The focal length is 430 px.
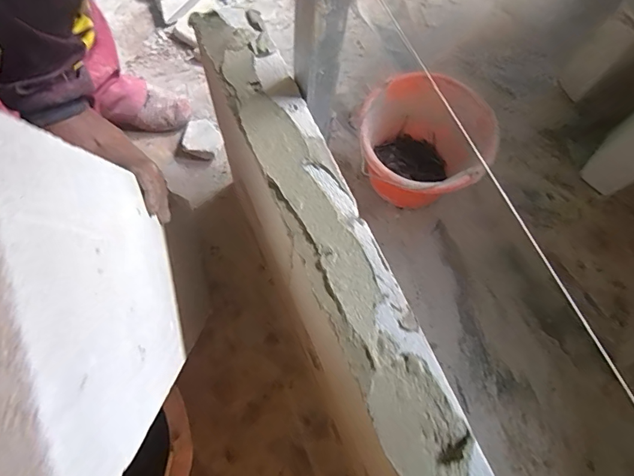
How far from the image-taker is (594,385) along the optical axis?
0.78 metres

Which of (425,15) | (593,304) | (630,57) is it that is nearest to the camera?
(593,304)

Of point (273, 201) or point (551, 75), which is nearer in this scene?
point (273, 201)

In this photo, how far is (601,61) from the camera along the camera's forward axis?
0.91 metres

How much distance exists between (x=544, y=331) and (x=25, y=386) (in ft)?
2.77

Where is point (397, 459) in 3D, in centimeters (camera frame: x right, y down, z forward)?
(6.4, 17.6, 34.1)

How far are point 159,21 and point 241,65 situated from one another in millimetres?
686

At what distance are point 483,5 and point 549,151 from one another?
42.8 cm

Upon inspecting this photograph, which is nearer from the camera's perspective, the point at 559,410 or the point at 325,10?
the point at 325,10

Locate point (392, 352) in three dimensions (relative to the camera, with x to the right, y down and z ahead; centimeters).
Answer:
(6.5, 9.9, 36.9)

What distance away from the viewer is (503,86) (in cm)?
101.4

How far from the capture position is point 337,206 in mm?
416

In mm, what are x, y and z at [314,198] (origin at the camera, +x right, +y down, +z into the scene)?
(-3, -38, 411)

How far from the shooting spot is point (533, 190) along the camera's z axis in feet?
3.00

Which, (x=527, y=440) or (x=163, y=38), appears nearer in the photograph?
(x=527, y=440)

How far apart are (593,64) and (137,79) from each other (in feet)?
3.23

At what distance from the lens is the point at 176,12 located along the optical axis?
99.9 cm

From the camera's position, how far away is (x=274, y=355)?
76.1cm

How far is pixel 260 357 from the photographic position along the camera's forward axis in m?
0.76

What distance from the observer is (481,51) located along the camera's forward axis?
3.406 feet

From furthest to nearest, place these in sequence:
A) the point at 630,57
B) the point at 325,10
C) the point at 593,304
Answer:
the point at 630,57
the point at 593,304
the point at 325,10

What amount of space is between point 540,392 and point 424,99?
0.59 metres

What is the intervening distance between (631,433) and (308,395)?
1.883 ft
